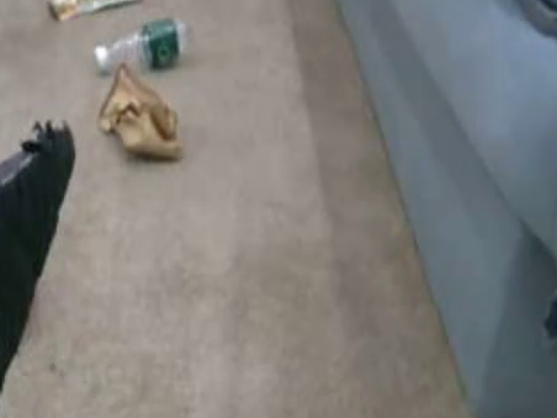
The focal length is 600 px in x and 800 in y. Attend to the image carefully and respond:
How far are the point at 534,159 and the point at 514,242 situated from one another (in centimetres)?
7.6

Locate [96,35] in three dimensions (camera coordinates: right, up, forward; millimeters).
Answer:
(-368, 265, 1183)

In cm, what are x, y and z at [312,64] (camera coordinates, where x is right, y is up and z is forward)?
(6.6, 21.7, 117.2)

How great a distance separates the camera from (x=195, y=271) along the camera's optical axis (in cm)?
73.0

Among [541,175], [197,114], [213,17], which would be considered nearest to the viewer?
[541,175]

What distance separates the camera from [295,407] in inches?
23.87

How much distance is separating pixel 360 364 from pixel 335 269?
0.125 metres

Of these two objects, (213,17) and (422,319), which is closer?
(422,319)

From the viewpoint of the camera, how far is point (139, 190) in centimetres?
83.4

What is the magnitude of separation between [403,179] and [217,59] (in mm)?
459

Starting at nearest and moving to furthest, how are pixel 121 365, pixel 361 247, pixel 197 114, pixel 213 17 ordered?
pixel 121 365 < pixel 361 247 < pixel 197 114 < pixel 213 17

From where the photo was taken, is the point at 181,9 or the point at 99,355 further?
the point at 181,9

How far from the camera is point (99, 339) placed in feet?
2.098

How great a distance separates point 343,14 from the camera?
1.319 metres

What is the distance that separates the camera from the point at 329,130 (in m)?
0.999

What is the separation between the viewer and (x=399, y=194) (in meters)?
0.872

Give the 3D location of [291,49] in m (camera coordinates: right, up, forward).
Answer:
(0.026, 0.249, 1.222)

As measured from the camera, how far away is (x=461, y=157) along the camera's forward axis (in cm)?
63.4

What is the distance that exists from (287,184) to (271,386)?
30.7 centimetres

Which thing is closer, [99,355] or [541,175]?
[541,175]

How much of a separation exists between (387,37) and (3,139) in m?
0.601

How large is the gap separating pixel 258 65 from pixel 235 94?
0.366 ft

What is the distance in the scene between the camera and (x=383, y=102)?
0.965 metres
